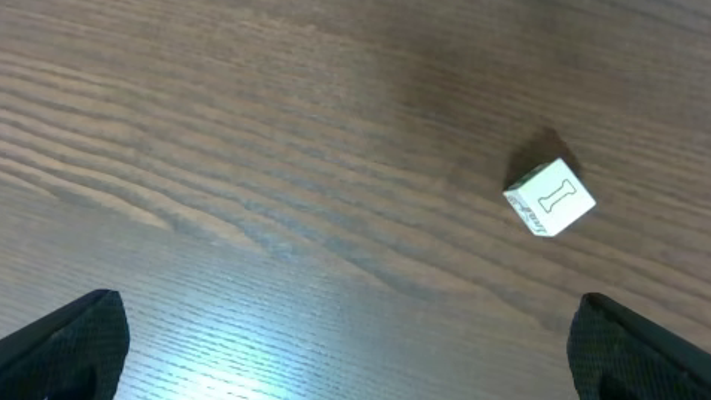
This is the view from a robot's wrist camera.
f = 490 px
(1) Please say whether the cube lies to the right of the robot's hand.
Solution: yes
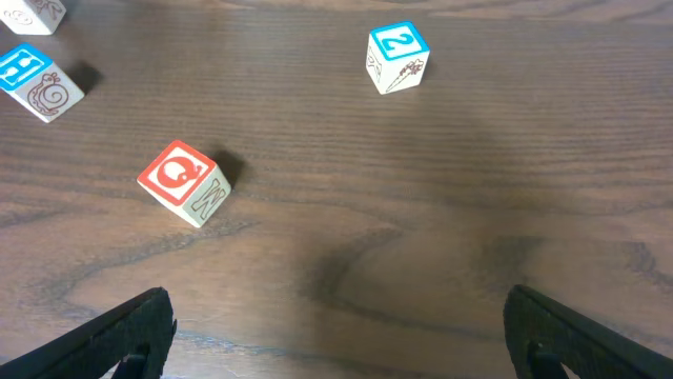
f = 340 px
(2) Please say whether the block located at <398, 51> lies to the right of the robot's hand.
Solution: yes
